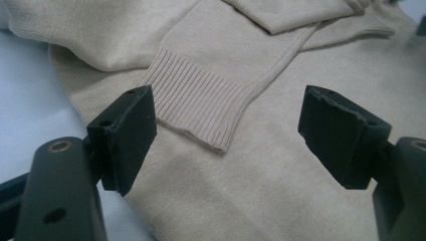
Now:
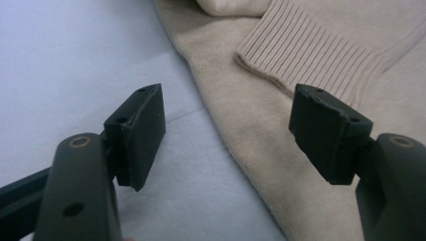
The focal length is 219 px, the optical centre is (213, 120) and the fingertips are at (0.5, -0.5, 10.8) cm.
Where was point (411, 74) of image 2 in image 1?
[274, 99]
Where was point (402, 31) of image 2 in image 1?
[266, 67]
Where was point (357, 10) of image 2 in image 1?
[229, 54]
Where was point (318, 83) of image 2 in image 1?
[194, 117]
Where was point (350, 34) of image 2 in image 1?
[225, 73]
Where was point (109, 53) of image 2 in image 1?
[4, 116]
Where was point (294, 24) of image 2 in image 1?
[176, 71]
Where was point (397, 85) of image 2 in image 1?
[263, 109]
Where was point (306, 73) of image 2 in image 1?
[185, 110]
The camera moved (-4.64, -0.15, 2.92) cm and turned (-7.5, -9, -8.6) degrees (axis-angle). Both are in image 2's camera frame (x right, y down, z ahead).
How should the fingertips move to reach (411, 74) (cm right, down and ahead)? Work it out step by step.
In image 1: (274, 99)
Lens distortion: small
Without the rotation = (274, 99) rotated by (7.5, 9, 8.6) degrees = (320, 80)
Shift in x = 320 - 411 = -91 px
Pixels from centre = 320 - 213 = 107 px
Depth = (focal length × move right - pixels from centre × move ahead) / shift = (219 × (-4.64) - 107 × 2.92) / (-91) = (-1016.16 - 312.44) / (-91) = -1328.6 / (-91) = 14.6 cm
Right of the camera ≈ 13.4 cm
Down from the camera ≈ -3.1 cm
From the fingertips = (right, down, depth) - fingertips = (13.4, -3.1, 14.6) - (0.5, -0.5, 10.8) = (12.9, -2.6, 3.8) cm
Between the fingers? no
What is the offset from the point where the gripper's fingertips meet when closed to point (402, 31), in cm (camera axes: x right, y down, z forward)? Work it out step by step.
In image 1: (266, 67)
Lens distortion: small
Without the rotation = (266, 67) rotated by (7.5, 9, 8.6) degrees = (318, 44)
Shift in x = 318 - 402 = -84 px
Pixels from centre = 318 - 213 = 105 px
Depth = (focal length × move right - pixels from centre × move ahead) / shift = (219 × (-4.64) - 105 × 2.92) / (-84) = (-1016.16 - 306.6) / (-84) = -1322.76 / (-84) = 15.7 cm
Right of the camera ≈ 13.7 cm
Down from the camera ≈ -6.5 cm
From the fingertips = (right, down, depth) - fingertips = (13.7, -6.5, 15.7) - (0.5, -0.5, 10.8) = (13.2, -6.0, 4.9) cm
Between the fingers? no
